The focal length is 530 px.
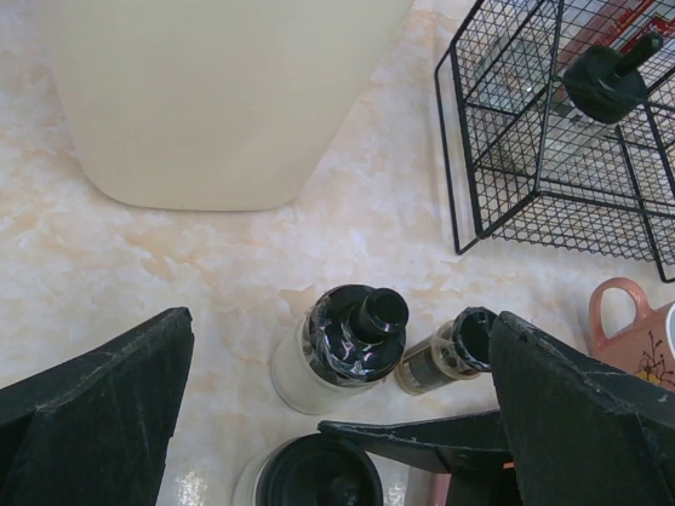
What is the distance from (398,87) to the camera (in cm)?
54.7

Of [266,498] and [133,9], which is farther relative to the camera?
[266,498]

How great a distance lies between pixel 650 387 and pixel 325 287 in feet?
1.115

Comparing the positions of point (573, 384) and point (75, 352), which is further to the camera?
point (75, 352)

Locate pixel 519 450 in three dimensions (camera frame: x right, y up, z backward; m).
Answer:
(0.043, -0.047, -0.123)

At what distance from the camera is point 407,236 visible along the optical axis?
0.470m

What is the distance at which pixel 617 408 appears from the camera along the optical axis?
80 millimetres

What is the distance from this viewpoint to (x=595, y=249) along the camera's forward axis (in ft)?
1.742

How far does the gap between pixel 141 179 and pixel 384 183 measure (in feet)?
0.722

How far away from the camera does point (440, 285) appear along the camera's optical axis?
45.9 centimetres

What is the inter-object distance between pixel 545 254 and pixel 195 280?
1.092 feet

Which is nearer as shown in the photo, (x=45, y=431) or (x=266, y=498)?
(x=45, y=431)

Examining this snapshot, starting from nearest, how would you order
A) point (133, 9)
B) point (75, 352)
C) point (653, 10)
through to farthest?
point (133, 9) < point (75, 352) < point (653, 10)

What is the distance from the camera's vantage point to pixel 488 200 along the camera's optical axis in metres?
0.512

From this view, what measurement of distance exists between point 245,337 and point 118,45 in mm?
217

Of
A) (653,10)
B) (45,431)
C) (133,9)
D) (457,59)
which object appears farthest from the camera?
(457,59)

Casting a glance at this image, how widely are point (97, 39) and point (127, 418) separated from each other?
0.204 metres

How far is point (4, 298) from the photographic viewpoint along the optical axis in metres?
0.348

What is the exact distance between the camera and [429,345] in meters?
0.357

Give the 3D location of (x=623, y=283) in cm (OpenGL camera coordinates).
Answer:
(23.0, -2.5, -41.9)

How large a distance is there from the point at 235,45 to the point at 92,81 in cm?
8.4

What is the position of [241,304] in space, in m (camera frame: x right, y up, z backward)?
(-0.073, -0.039, -0.397)

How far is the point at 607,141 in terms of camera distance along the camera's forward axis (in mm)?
612
